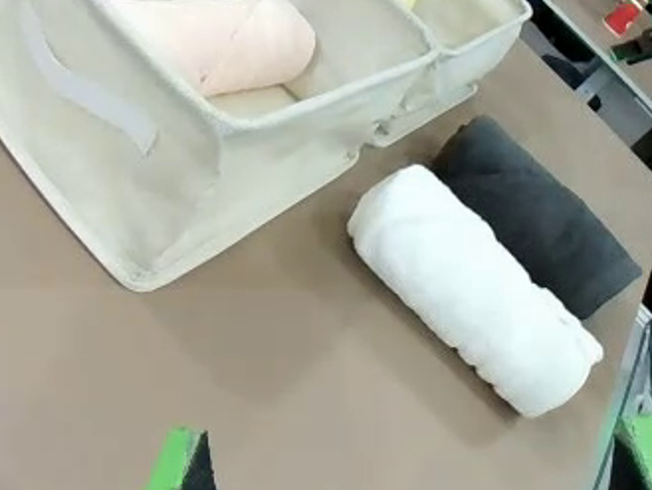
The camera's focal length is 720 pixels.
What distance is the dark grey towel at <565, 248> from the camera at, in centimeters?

About 63.9 cm from the camera.

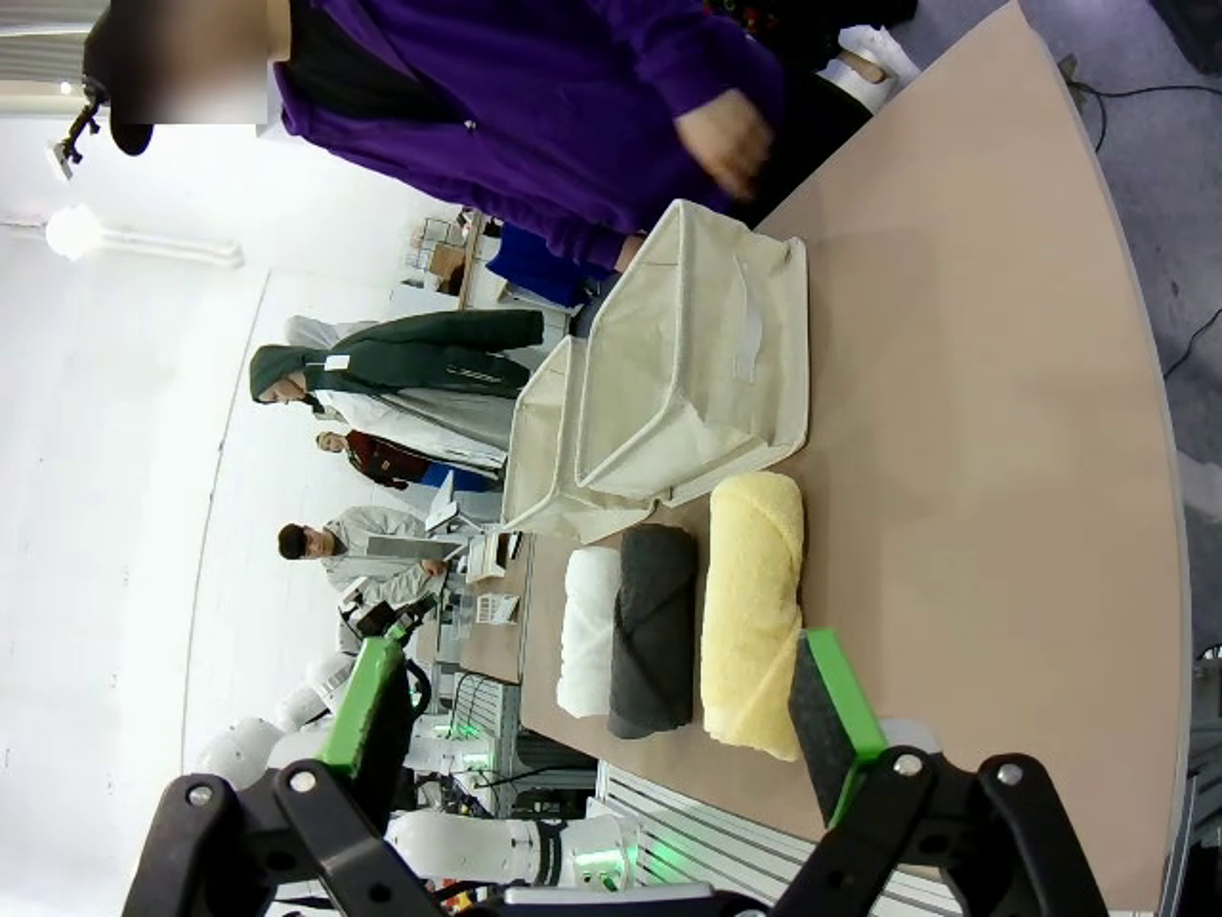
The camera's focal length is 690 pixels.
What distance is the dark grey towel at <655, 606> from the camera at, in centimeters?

About 67.7 cm from the camera.

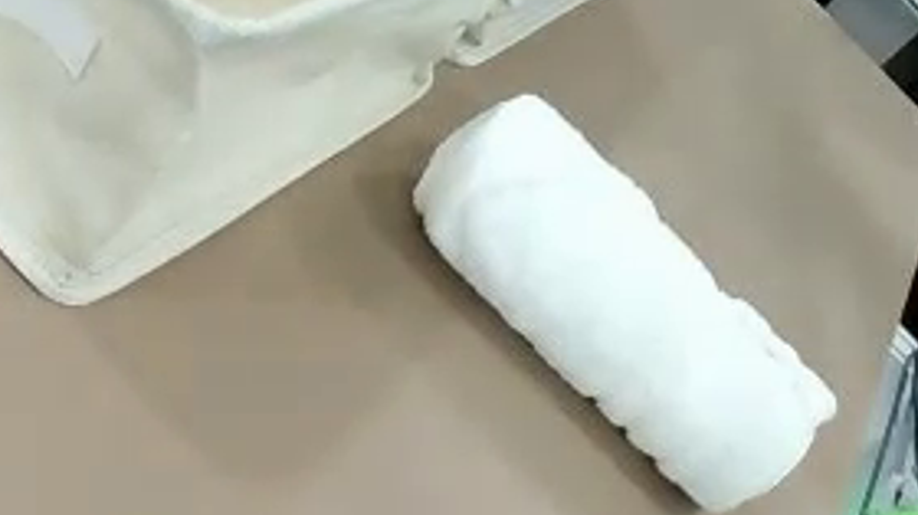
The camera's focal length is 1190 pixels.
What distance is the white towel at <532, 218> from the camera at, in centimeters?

About 50.4 cm from the camera.

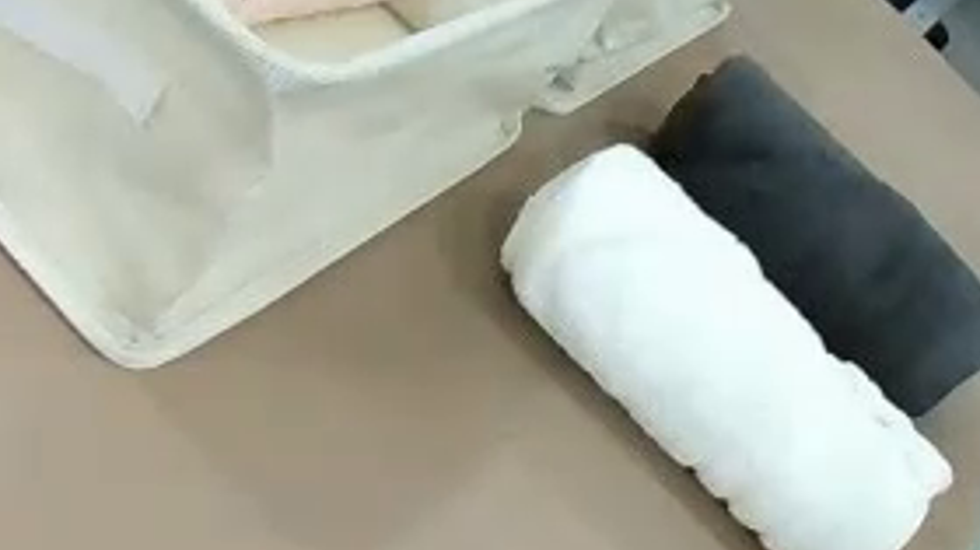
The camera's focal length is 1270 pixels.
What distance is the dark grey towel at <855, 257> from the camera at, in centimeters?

About 64.1 cm from the camera.

